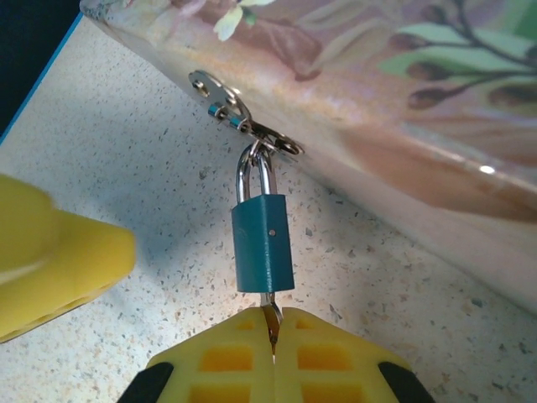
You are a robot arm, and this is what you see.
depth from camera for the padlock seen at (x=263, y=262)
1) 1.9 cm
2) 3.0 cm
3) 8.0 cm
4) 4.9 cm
3) 8.0 cm
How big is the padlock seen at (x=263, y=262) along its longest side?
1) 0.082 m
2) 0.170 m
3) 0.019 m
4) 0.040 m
4) 0.040 m
